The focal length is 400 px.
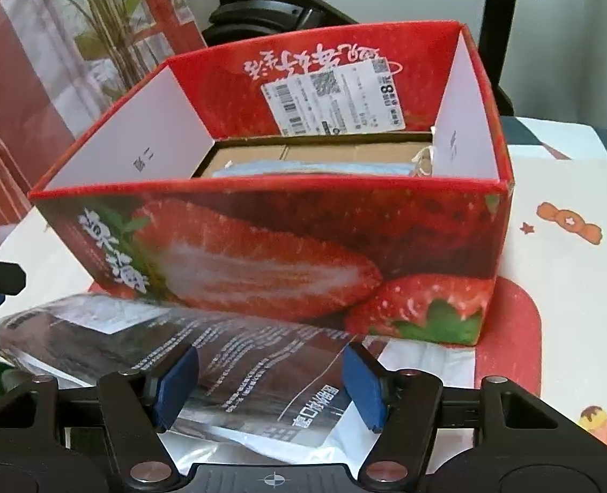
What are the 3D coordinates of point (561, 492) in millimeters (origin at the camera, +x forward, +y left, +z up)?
(48, -45, -41)

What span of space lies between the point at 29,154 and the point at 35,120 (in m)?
0.053

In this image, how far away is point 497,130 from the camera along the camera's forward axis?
0.548 ft

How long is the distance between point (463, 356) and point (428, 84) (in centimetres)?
23.4

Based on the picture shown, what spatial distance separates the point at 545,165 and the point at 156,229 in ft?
1.101

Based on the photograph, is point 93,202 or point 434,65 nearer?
point 93,202

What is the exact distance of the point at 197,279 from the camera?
0.826 feet

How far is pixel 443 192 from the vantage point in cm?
15.0

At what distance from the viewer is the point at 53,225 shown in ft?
0.839

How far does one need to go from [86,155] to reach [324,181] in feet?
0.743

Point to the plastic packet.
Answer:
(203, 347)

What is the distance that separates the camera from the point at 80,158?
0.281 meters

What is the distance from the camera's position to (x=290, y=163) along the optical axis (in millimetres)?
374

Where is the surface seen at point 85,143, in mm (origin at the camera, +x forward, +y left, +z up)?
(287, 177, 87)

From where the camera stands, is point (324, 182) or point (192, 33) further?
point (192, 33)

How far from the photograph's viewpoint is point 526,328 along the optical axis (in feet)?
0.739

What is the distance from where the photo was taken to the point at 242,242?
0.683ft

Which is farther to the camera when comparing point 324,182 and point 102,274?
point 102,274
